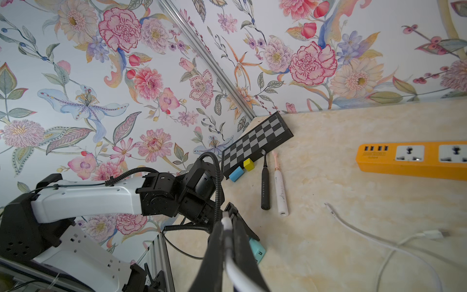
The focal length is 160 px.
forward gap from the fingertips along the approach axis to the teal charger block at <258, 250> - 16.7 centimetres
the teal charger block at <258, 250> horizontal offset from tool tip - right: 6.8 centimetres
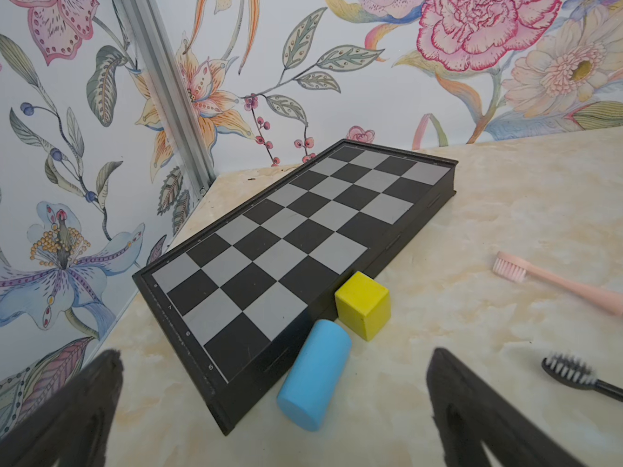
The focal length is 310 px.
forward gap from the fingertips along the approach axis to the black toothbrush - 4.9 centimetres
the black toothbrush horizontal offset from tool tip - right: 15.9 centimetres
